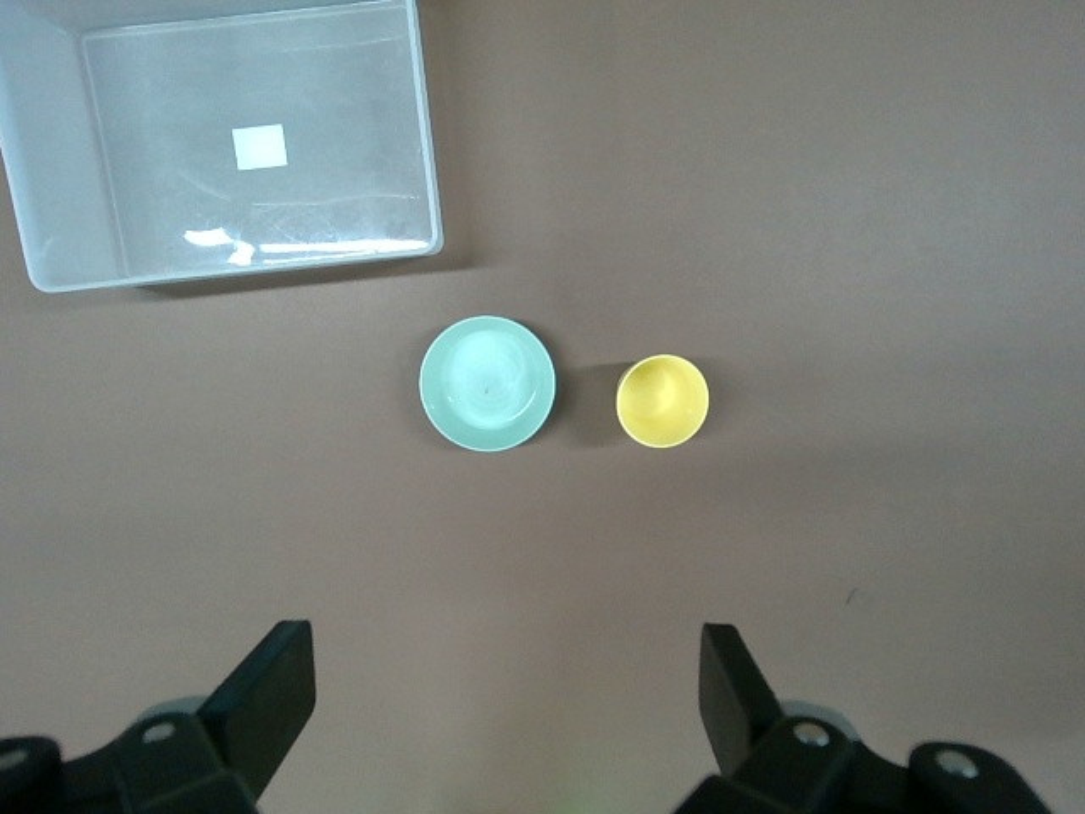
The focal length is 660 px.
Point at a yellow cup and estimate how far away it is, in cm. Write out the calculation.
Position in the image: (665, 389)
Edge pixels: (616, 401), (707, 401)
Size in the image = 707 - 616 = 91 px
Actual size ≈ 8.2 cm
Depth = focal length × actual size / size in the image = 660 × 8.2 / 91 = 59.5 cm
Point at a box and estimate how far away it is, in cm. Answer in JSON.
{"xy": [190, 139], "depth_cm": 58.4}
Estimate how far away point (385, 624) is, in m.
0.652
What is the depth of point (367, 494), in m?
0.633
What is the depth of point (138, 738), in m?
0.103
